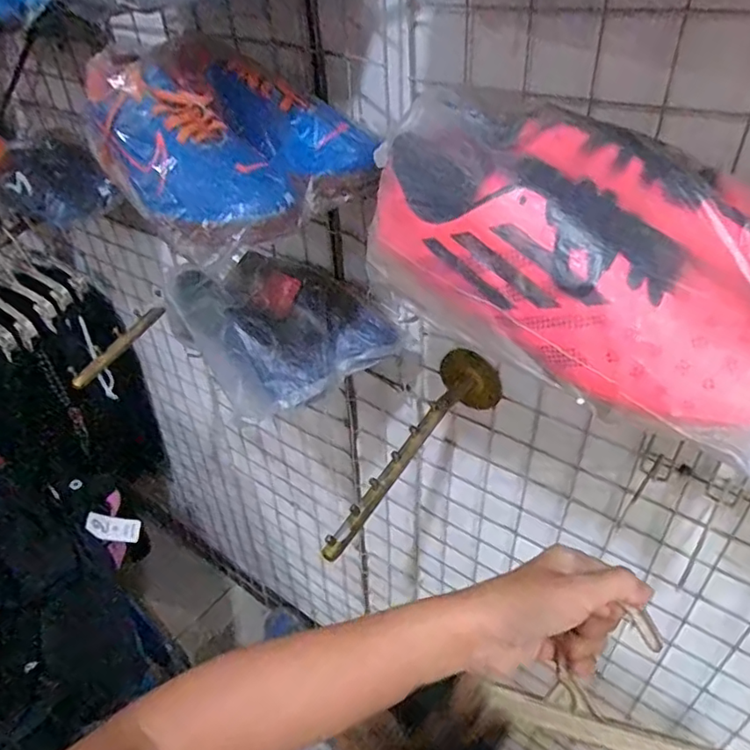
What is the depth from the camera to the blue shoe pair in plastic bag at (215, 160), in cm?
45.1
